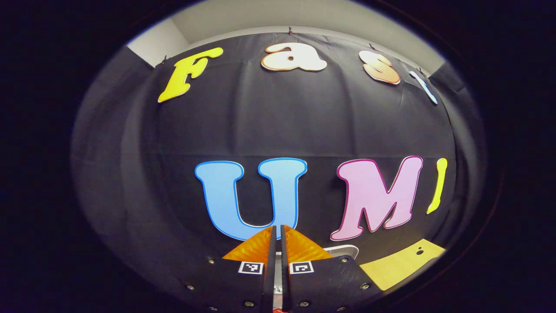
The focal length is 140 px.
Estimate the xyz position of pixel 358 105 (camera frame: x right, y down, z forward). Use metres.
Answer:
(0.256, -0.193, 0.357)

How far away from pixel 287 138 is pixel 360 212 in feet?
1.099

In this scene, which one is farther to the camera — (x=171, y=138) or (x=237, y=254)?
(x=171, y=138)

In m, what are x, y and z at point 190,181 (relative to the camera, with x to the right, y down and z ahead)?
(-0.289, 0.085, 0.392)

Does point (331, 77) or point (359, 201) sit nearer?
point (359, 201)

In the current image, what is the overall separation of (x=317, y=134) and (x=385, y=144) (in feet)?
0.750

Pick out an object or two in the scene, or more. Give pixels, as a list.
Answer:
- wooden tabletop (404, 262)
- lid (343, 249)

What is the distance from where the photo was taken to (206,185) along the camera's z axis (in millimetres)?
382

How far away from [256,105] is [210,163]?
239mm

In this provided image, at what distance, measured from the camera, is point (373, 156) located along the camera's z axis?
341 mm

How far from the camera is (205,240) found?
395 mm

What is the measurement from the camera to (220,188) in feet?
1.243

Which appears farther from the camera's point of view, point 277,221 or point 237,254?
point 277,221

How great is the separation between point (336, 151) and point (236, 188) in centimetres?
30.8

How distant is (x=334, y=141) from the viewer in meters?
0.362

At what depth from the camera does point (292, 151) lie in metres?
0.372

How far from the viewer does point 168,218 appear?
0.405m

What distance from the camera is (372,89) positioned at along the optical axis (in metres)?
0.352
